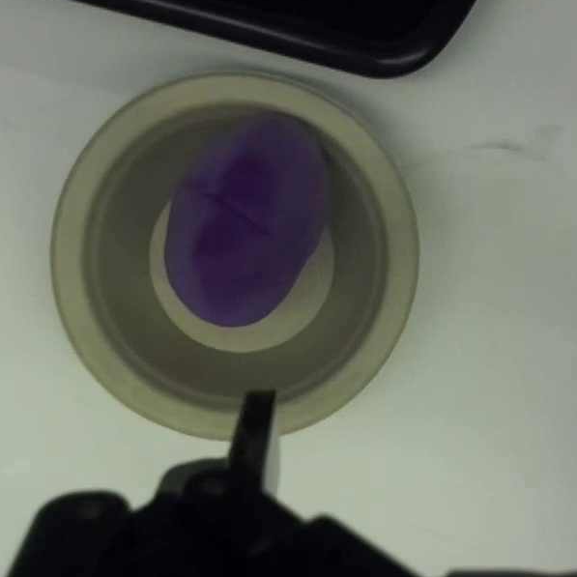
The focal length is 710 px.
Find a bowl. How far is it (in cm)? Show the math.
Position in the image: (396, 267)
Edges: (51, 270), (418, 240)
Size in the image = √((418 - 51)² + (270 - 240)²) = 368 px
Actual size ≈ 15.7 cm
Depth = focal length · actual size / size in the image = 710 · 15.7 / 368 = 30.3 cm
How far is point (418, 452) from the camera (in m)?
0.357
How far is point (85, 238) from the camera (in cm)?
30.2
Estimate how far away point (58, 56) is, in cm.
33.0
